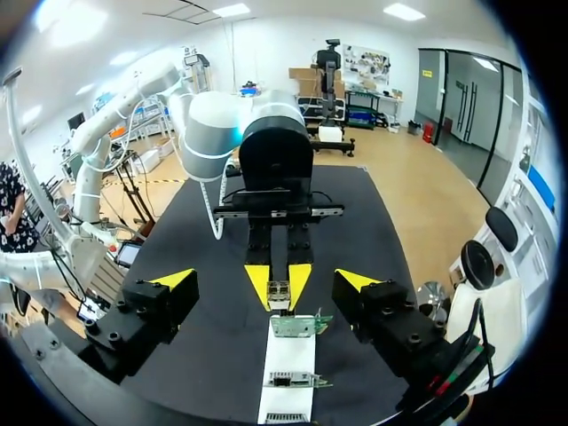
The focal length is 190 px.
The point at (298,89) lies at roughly 2.908 metres from the camera.
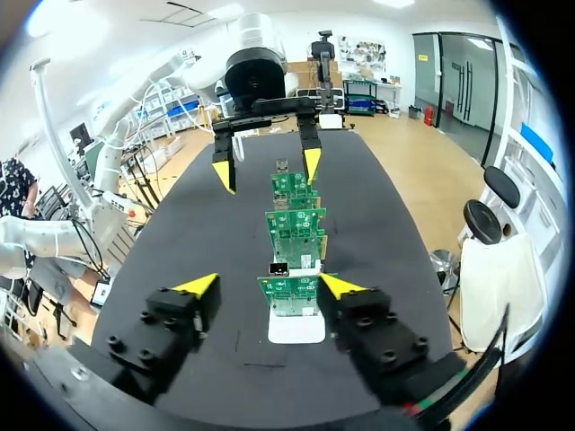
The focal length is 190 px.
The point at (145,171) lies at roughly 2.629 metres from the camera.
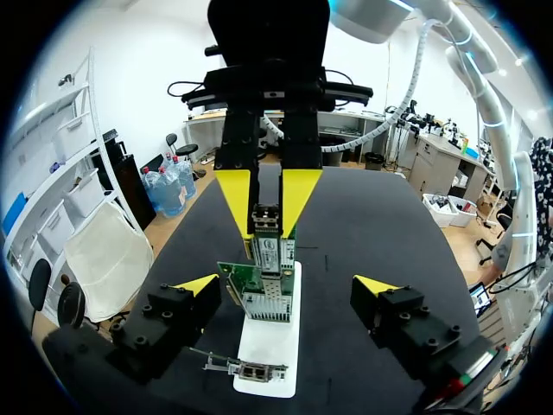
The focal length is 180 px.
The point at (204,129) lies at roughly 2.695 metres from the camera.
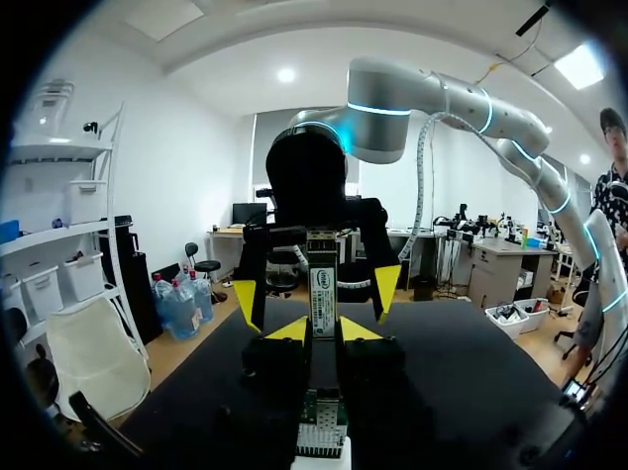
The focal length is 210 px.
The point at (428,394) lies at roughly 0.211 metres from the camera.
